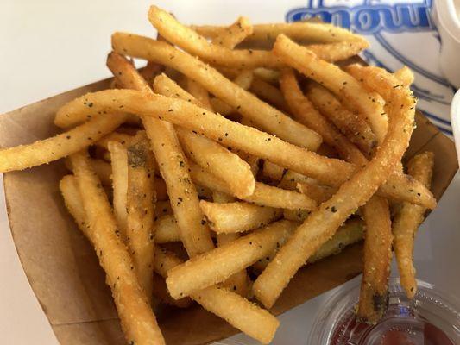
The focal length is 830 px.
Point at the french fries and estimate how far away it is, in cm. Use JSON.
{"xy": [228, 165], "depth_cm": 27.0}
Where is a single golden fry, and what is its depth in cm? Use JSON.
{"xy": [246, 141], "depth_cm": 27.5}
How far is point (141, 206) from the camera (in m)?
0.281
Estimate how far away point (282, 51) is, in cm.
30.9
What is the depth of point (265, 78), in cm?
33.7
